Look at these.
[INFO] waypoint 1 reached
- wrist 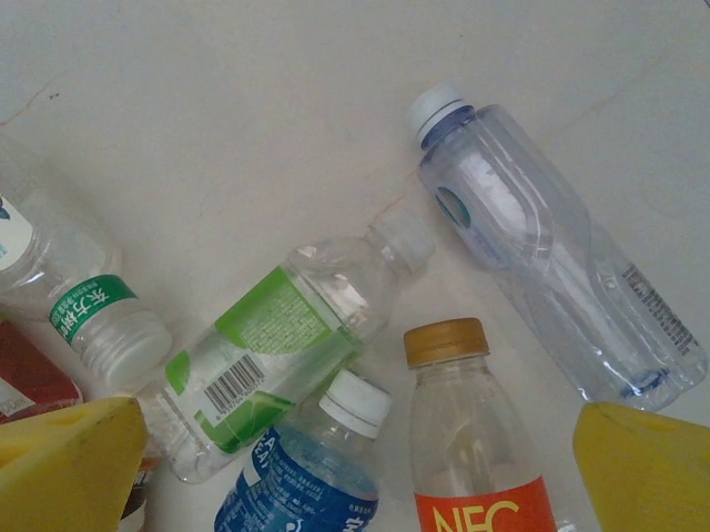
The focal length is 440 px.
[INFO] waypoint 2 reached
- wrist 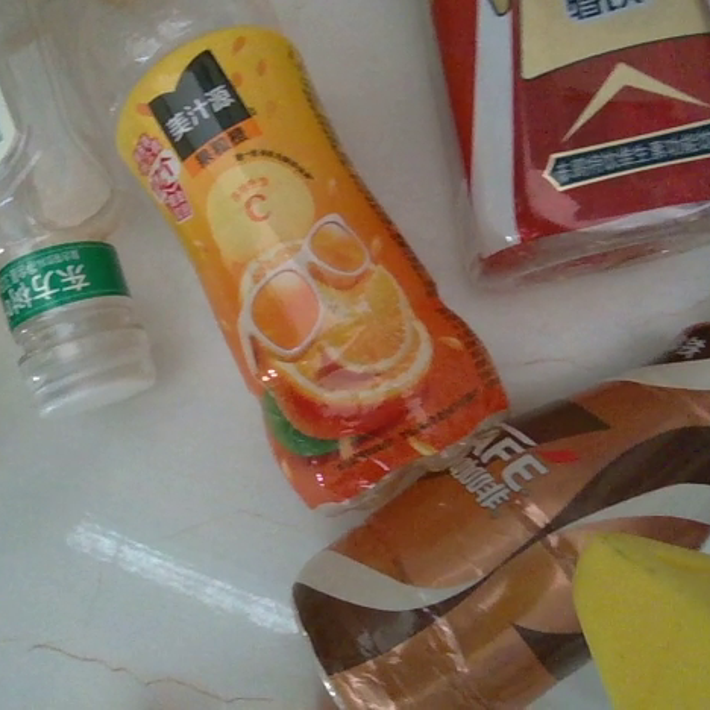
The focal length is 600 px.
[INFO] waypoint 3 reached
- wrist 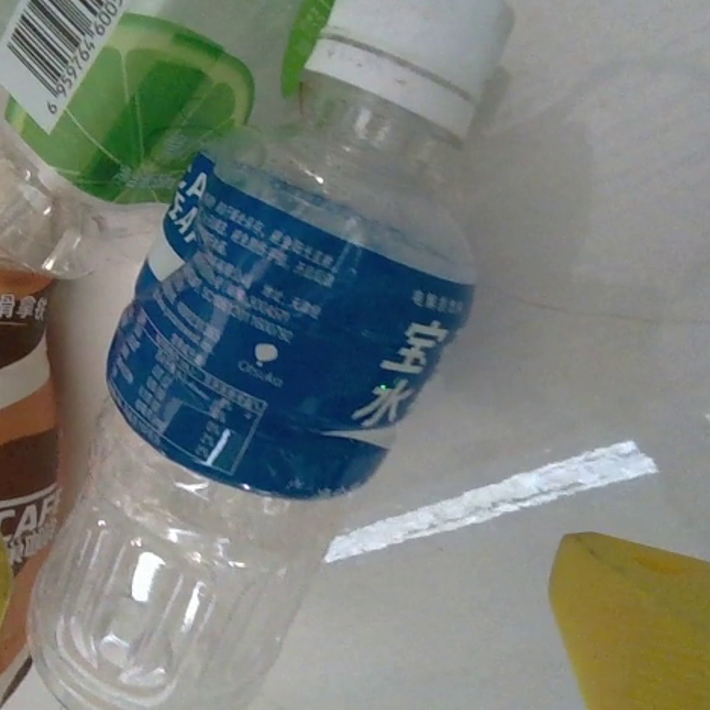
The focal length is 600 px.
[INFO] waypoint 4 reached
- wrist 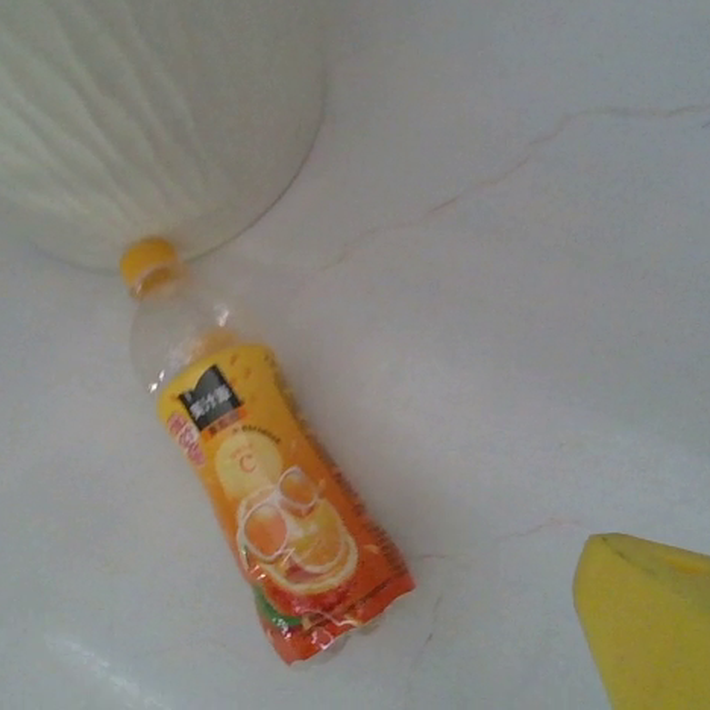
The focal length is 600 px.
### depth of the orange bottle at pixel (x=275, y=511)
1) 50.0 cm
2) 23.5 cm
2)

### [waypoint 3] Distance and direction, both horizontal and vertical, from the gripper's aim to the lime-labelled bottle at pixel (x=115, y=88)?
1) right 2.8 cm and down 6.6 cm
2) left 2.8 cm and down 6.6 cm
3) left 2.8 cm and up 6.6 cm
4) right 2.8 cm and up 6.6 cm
3)

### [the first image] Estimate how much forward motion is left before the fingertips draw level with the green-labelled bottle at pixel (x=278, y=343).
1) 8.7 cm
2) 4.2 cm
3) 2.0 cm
1)

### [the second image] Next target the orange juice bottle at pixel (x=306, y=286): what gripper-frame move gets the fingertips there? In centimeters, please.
Right 0.6 cm, up 1.9 cm and forward 6.9 cm

